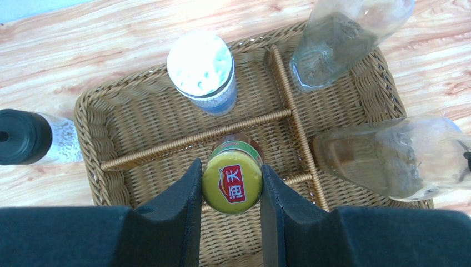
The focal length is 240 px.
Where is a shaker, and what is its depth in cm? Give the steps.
Location: (38, 134)
Opposite edges: (41, 113), (41, 163)
Size in pixels = 163 − 113 = 50 px
Physical size ≈ 6.0 cm
Distance from the camera = focal length × physical size ÷ size in pixels = 240 × 6.0 ÷ 50 = 28.8 cm
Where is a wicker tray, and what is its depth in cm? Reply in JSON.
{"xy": [144, 130], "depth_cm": 35.6}
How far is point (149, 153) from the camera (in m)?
0.299
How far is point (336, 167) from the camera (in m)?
0.257
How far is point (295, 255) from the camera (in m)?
0.061
